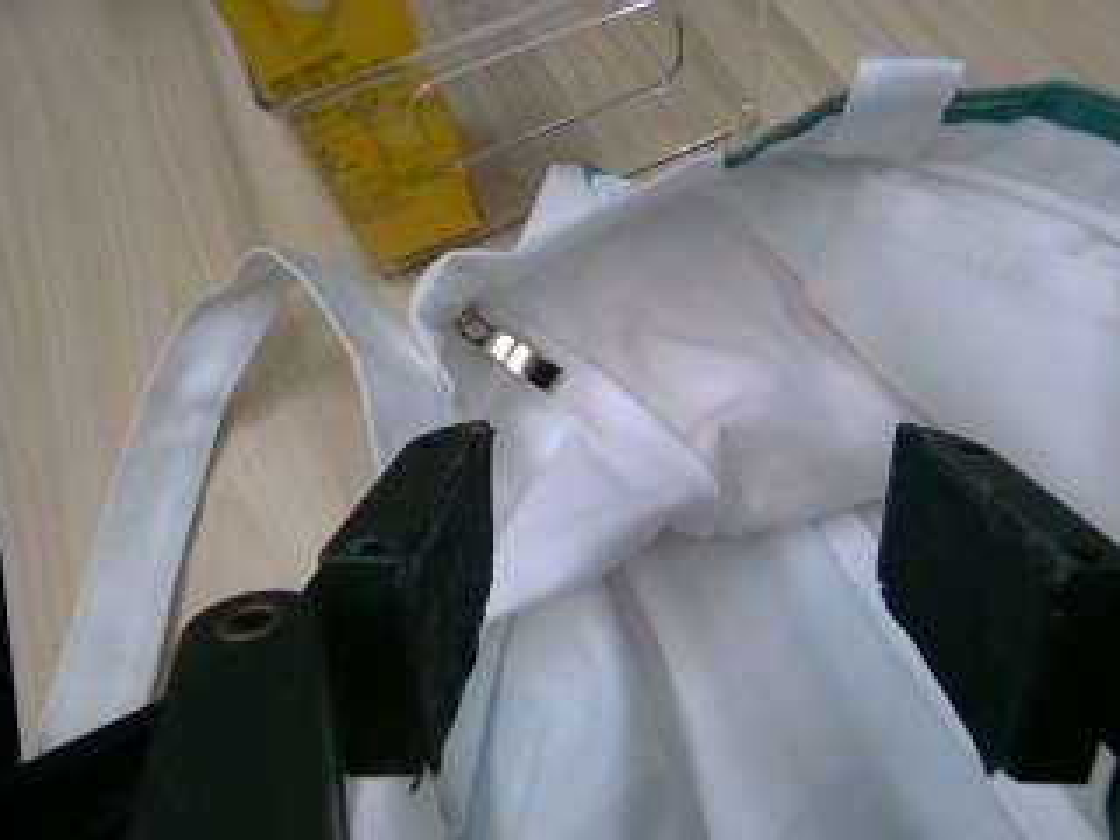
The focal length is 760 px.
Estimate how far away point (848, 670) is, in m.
0.196
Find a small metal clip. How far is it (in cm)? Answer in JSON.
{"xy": [498, 344], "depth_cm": 21.3}
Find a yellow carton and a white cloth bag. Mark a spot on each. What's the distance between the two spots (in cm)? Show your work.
Yellow carton: at (313, 43), depth ≈ 18.5 cm
White cloth bag: at (1009, 267), depth ≈ 19.4 cm
Offset in the image plane ≈ 18.3 cm
Depth offset = 19.4 - 18.5 = 0.9 cm
Total distance = √(offset in the image plane² + depth offset²) = √(18.3² + 0.9²) = 18.3 cm
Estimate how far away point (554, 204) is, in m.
0.230
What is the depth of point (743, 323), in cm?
22.5
